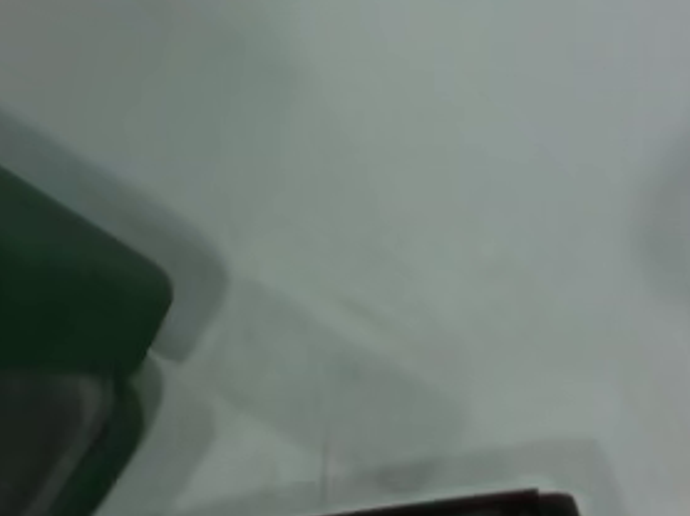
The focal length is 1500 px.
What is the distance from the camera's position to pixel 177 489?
0.259m

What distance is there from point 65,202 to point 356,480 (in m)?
0.076

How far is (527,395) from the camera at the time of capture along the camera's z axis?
259 mm

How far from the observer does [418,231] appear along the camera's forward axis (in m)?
0.271

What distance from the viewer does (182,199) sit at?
278 mm

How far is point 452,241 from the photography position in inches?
10.61

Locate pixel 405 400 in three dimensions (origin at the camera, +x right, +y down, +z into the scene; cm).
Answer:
(1.1, 2.5, 26.1)

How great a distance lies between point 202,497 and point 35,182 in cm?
6.9

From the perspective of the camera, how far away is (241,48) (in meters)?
0.287

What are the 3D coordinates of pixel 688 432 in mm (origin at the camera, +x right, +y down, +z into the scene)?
(58, 29, 254)

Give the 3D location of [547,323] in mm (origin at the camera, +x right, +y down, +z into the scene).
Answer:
(35, 12, 263)

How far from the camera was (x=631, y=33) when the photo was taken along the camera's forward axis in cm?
27.9

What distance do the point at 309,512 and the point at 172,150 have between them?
7.4cm

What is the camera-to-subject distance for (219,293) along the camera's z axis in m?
0.271

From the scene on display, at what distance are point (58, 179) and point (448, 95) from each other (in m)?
0.074

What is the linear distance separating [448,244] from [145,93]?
65 mm

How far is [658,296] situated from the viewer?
26.2cm

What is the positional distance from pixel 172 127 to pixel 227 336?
0.043m
